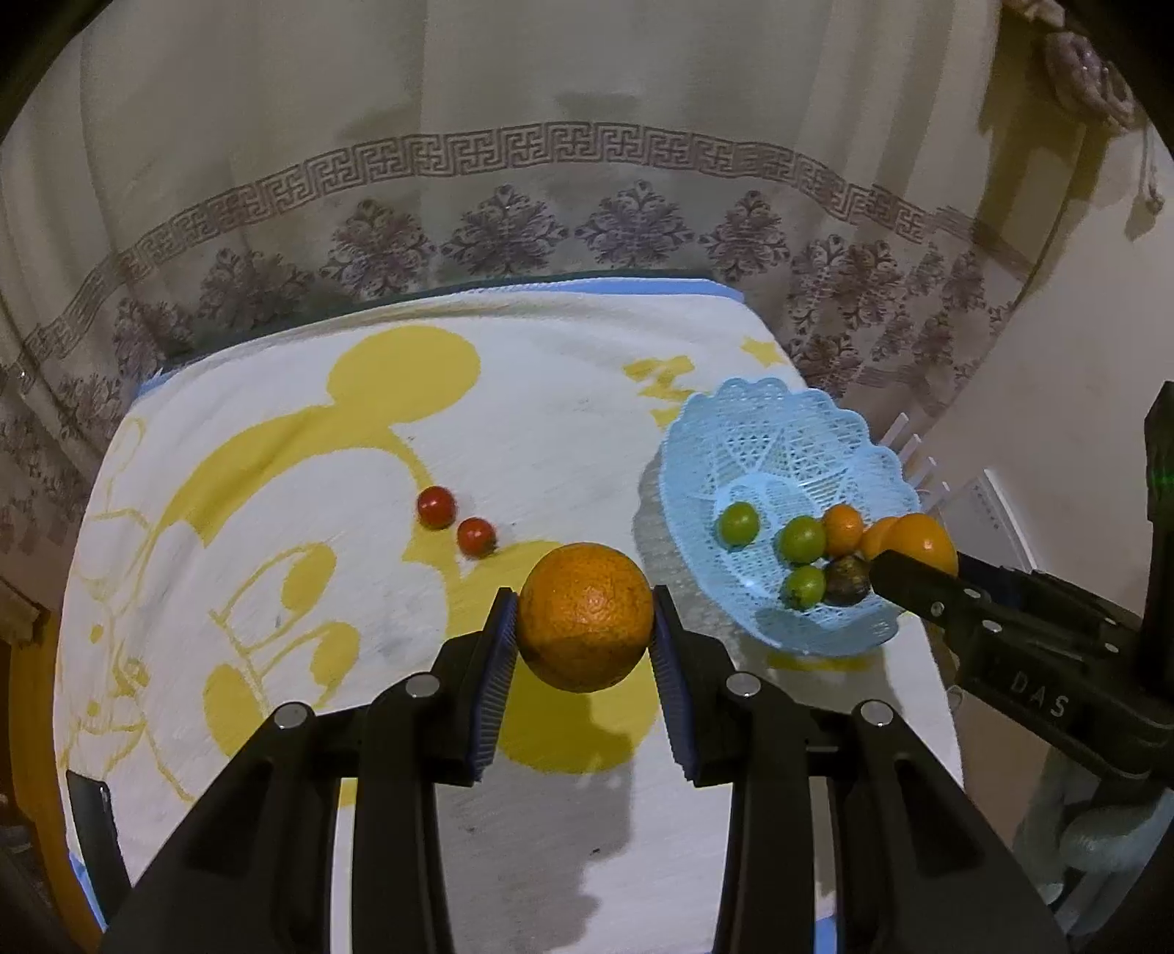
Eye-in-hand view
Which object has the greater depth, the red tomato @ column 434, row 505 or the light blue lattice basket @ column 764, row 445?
light blue lattice basket

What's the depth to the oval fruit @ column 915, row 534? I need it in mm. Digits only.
140

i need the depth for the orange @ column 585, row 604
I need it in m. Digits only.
0.103

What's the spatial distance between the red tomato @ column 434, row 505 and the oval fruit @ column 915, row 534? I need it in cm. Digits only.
27.8

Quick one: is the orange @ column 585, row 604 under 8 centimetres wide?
Yes.

